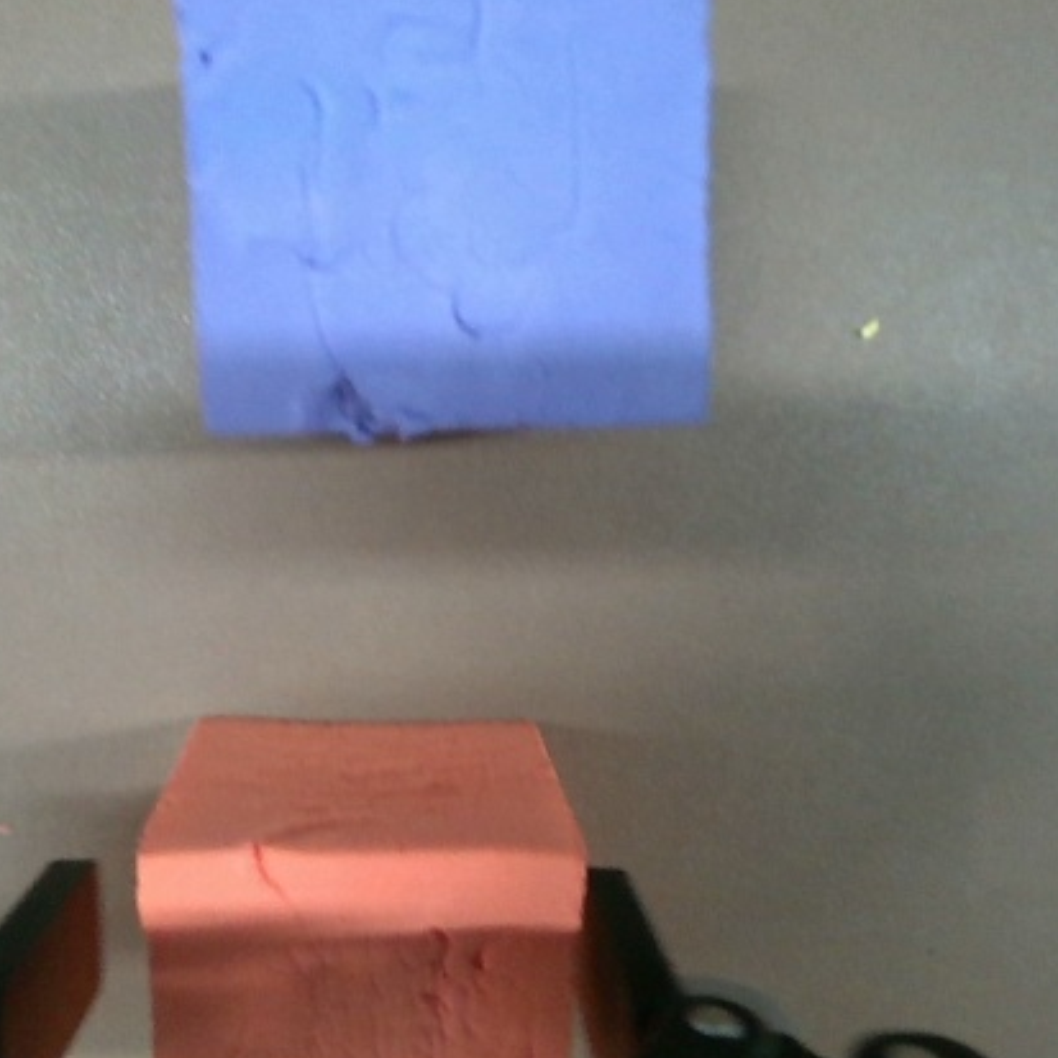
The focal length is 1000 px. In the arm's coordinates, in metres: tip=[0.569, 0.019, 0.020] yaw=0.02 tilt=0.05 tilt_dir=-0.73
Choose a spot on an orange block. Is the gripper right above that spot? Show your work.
Orange block: at (359, 897)
Spot straight below the gripper: (337, 939)
Gap right in the picture ~ 0.004 m
Gap up in the picture ~ 0.022 m
Picture right, in the arm's axes = (cos(yaw), sin(yaw)) = (cos(0.02), sin(0.02)) = (1.000, 0.020)
Picture up, in the arm's axes = (-sin(yaw), cos(yaw)) = (-0.020, 1.000)
Move = gap right * picture right + gap up * picture up = 0.004 * (1.000, 0.020) + 0.022 * (-0.020, 1.000) = (0.004, 0.022) m
Target = tip + move = (0.569, 0.019) + (0.004, 0.022) = (0.573, 0.041) m
Length of the move = sqrt(0.004**2 + 0.022**2) = 0.022 m
Lined up (within 0.02 m)? 0.022 >= 0.02, so no
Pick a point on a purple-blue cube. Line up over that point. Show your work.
Purple-blue cube: at (452, 131)
Spot straight below the gripper: (337, 939)
Gap right in the picture ~ 0.018 m
Gap up in the picture ~ 0.118 m
Picture right, in the arm's axes = (cos(yaw), sin(yaw)) = (cos(0.02), sin(0.02)) = (1.000, 0.020)
Picture up, in the arm's axes = (-sin(yaw), cos(yaw)) = (-0.020, 1.000)
Move = gap right * picture right + gap up * picture up = 0.018 * (1.000, 0.020) + 0.118 * (-0.020, 1.000) = (0.016, 0.118) m
Target = tip + move = (0.569, 0.019) + (0.016, 0.118) = (0.585, 0.137) m
Length of the move = sqrt(0.016**2 + 0.118**2) = 0.119 m
Lined up to begin with (within 0.02 m)? 0.119 >= 0.02, so no
